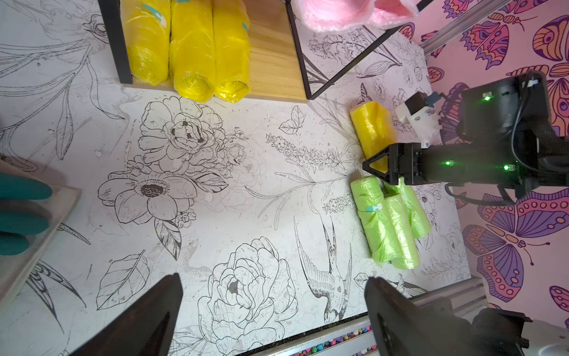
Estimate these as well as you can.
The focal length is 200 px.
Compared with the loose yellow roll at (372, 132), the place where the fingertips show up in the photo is lower.
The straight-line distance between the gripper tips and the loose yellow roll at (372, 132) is 15 inches.
